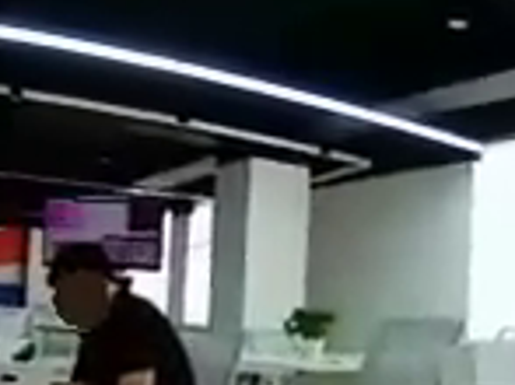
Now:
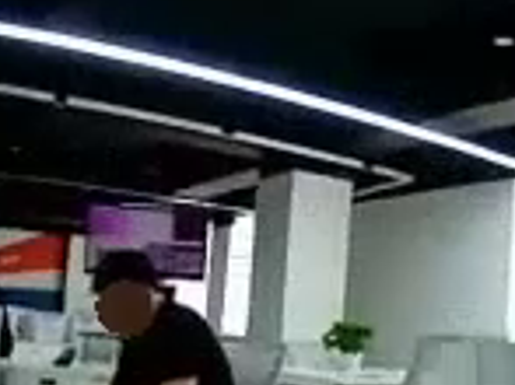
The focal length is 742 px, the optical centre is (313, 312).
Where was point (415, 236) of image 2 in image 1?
[373, 221]
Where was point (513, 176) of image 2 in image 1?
[471, 159]
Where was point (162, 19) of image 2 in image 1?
[115, 9]
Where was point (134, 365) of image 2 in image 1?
[93, 358]
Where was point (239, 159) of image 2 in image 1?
[196, 148]
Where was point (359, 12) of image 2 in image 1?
out of view
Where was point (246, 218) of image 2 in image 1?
[205, 207]
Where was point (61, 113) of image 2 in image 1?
[16, 107]
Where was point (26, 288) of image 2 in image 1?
out of view
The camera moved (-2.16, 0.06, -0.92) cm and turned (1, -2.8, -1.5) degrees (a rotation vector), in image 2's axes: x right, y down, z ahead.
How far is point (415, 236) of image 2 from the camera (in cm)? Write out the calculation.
Match in image 1: (373, 221)
Lens distortion: small
Corrected for the turn = (373, 221) rotated by (-1, 2.8, 1.5) degrees = (412, 236)
Shift in x = 412 − 415 = -3 px, too small to triangulate
Depth ≈ 575.6 cm
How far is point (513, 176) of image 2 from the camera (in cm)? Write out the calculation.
Match in image 1: (471, 159)
Lens distortion: too large to triangulate
Depth ≈ 541.2 cm
